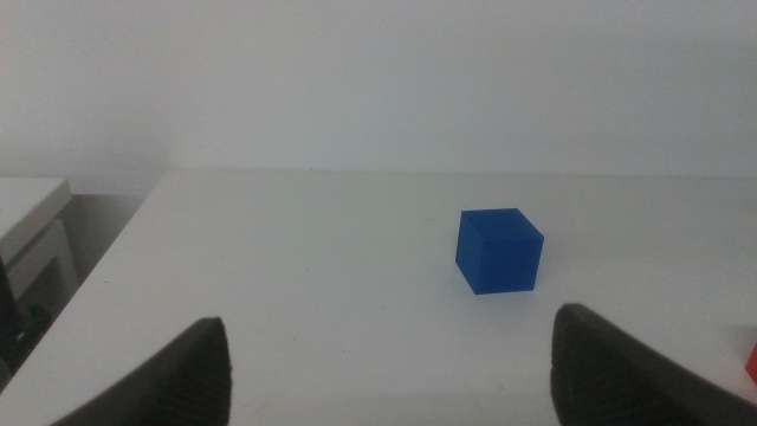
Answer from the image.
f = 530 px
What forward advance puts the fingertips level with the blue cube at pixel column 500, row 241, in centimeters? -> approx. 28.2 centimetres
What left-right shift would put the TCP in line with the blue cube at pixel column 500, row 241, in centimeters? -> right 9.2 centimetres
